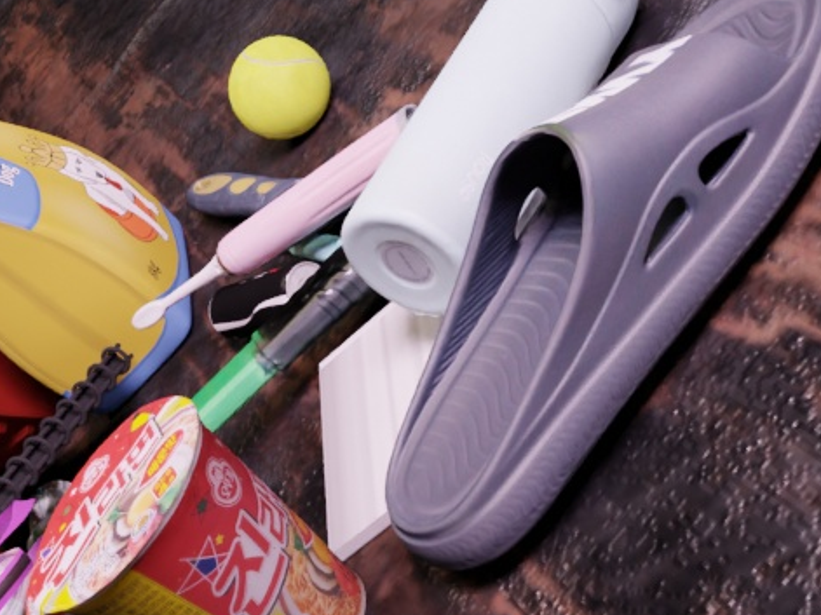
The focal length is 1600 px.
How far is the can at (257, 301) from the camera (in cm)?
88.1
